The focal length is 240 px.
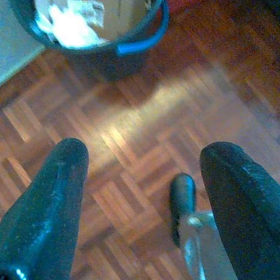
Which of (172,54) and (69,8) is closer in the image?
(69,8)

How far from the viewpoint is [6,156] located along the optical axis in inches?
27.96

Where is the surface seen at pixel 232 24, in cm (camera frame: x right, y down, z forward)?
(26.8, -33.5, 71.3)

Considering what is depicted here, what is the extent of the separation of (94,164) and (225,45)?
0.510 meters

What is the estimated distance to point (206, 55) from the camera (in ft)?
2.319

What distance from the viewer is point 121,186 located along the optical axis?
2.241ft

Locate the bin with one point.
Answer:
[107,60]

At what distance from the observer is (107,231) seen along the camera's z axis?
26.56 inches

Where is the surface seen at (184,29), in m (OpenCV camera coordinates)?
(0.131, -0.326, 0.716)

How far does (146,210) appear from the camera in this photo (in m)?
0.675

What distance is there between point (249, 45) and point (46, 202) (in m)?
0.784

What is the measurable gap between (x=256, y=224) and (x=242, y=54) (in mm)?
742

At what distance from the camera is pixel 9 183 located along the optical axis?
0.702m

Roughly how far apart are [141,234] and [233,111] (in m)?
0.428

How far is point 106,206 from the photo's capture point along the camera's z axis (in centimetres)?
68.0

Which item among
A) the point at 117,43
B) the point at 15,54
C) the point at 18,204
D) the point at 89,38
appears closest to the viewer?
the point at 18,204

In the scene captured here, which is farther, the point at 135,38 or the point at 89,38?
the point at 89,38

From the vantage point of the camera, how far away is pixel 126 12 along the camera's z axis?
21.21 inches
